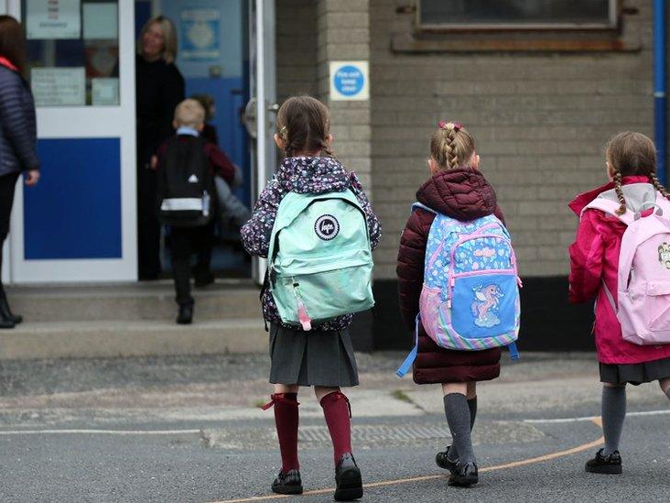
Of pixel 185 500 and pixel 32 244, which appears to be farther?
pixel 32 244

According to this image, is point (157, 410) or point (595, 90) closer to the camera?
point (157, 410)

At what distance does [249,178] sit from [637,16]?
440 cm

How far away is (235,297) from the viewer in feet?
67.2

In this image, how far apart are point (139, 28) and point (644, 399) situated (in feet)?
26.2

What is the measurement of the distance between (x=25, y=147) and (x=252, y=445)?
5013 millimetres

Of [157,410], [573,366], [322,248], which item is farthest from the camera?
[573,366]

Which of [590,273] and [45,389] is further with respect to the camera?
[45,389]

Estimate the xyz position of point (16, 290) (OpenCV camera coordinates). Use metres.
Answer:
(-2.37, 0.29, 20.79)

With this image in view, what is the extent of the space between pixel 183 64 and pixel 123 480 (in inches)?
473

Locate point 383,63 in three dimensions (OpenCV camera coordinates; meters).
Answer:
(0.36, -1.41, 21.02)

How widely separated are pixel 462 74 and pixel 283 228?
33.5 feet

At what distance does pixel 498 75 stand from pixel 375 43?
1.00 m

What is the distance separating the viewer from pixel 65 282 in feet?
70.1

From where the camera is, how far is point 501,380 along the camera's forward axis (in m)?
19.3

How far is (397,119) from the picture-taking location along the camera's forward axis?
69.3 ft

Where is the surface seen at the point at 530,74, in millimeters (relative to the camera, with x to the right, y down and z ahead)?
(1486, -1344, 21285)

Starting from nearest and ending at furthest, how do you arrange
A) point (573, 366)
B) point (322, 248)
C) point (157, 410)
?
point (322, 248), point (157, 410), point (573, 366)

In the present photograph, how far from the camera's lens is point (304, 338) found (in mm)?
11382

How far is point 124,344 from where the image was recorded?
19593 mm

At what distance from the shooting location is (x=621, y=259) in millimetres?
11985

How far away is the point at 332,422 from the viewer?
11329 mm

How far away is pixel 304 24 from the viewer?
21.3 meters
